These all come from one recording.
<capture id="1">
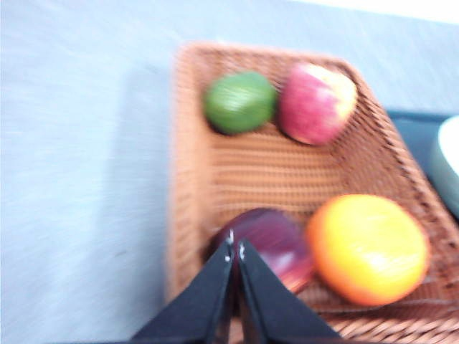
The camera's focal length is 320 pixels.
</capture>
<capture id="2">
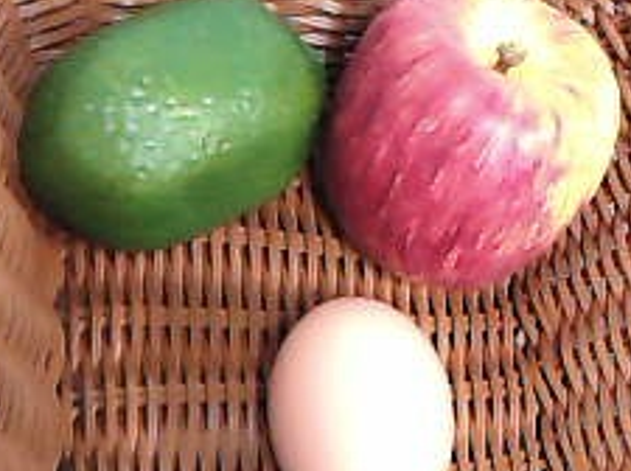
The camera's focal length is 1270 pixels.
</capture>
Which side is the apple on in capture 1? right
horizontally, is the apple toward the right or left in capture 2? right
